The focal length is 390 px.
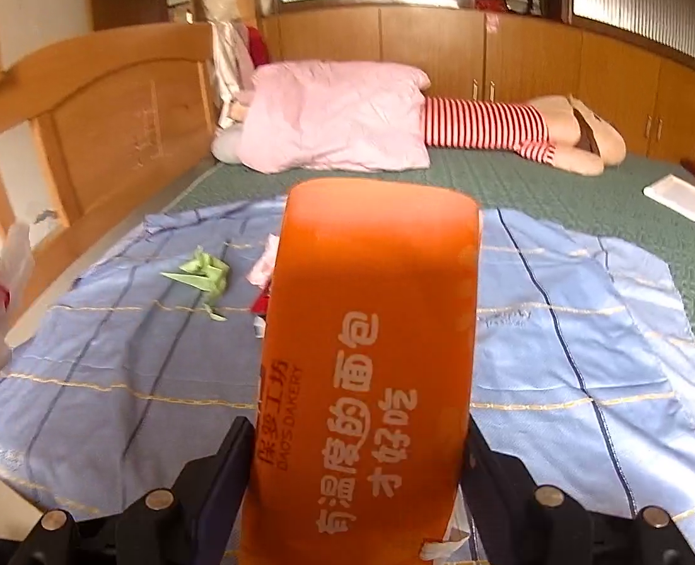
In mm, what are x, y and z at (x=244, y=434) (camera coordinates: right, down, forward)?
(-29, 42, 100)

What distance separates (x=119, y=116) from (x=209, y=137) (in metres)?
0.405

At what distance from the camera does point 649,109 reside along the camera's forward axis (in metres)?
1.108

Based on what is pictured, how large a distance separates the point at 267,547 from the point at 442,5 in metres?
1.607

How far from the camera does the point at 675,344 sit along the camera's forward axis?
39.0 cm

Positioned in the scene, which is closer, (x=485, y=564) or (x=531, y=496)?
(x=531, y=496)

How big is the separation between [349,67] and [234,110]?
1.236 ft

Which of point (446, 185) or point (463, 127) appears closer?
point (446, 185)

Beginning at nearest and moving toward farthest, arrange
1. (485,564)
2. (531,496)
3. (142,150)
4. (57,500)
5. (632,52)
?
(531,496) → (485,564) → (57,500) → (142,150) → (632,52)

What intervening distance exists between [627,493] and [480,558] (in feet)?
0.529

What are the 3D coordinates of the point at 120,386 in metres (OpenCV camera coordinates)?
(-0.276, 0.118, 0.398)

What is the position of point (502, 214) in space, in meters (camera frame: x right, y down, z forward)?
(0.292, -0.133, 0.691)

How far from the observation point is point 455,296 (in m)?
0.102

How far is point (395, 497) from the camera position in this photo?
90mm

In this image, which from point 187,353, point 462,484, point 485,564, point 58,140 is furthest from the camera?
point 58,140

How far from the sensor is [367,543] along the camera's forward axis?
87 mm

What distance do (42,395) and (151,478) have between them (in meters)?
0.238

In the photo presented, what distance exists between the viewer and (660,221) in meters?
0.714

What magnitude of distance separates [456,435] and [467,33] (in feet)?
4.891

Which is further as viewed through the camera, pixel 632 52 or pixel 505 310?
pixel 632 52

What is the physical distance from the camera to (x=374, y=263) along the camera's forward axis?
0.104m

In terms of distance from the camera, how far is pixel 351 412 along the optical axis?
0.096 meters

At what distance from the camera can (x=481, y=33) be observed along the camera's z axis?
1149mm
